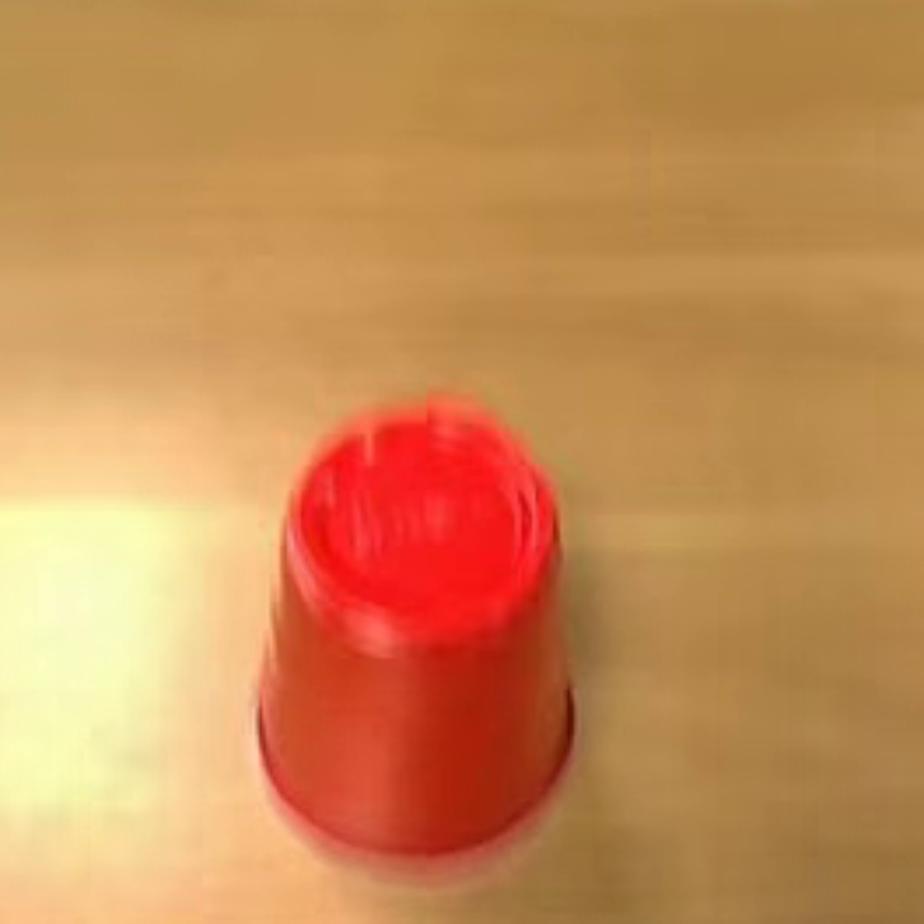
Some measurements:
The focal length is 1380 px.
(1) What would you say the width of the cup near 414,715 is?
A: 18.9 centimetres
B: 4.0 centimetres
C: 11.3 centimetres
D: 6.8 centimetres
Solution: D
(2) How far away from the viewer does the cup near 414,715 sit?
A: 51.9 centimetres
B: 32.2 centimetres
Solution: B
